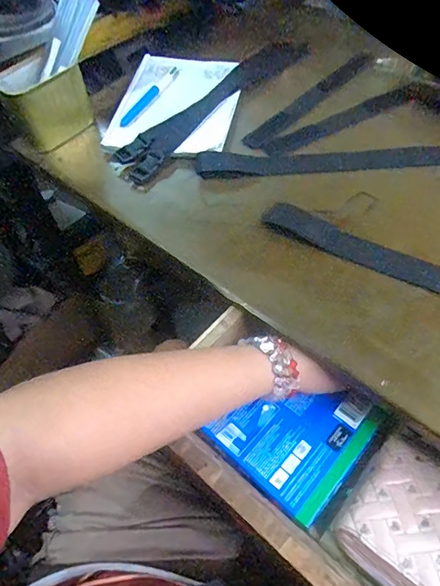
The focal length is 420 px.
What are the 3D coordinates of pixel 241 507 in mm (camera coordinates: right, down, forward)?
(16, 155, 304)

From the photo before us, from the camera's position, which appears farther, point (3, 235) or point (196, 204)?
point (3, 235)

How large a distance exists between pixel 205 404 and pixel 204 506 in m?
0.156

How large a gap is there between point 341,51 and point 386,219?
29.3 cm

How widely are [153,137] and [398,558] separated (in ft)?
1.523

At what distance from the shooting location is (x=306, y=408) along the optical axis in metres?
0.395

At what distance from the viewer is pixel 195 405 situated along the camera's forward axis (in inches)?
11.78

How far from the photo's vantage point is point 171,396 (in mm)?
284

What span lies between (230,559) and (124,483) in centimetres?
12.0

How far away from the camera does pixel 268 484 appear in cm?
35.7

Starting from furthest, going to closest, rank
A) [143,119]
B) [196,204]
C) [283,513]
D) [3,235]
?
1. [3,235]
2. [143,119]
3. [196,204]
4. [283,513]

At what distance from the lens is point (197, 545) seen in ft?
1.268

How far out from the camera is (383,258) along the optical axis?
1.315ft

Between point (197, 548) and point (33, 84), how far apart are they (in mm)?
499

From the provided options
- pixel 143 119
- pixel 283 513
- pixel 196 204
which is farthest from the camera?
pixel 143 119

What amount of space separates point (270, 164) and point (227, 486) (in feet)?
1.086

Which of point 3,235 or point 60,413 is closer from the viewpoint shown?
point 60,413

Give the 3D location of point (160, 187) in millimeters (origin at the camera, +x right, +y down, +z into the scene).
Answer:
(-66, -117, 468)

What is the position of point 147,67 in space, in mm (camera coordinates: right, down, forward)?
(-95, -298, 556)

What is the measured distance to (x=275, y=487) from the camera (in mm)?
356

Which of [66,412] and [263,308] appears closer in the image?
[66,412]

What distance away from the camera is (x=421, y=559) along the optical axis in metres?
0.302

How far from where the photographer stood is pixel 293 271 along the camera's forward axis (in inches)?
15.72
